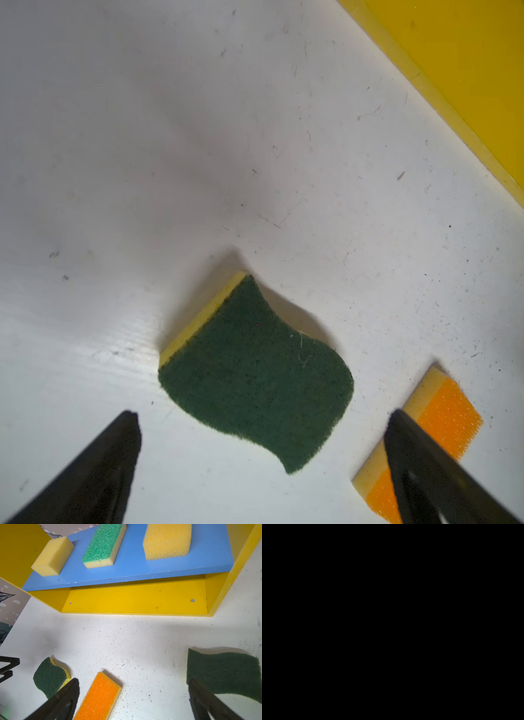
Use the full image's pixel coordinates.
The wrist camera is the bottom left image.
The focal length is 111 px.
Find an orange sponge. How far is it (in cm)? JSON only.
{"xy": [99, 695], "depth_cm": 24.9}
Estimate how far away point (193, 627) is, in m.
0.263
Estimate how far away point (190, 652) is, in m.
0.225
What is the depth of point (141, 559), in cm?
20.1
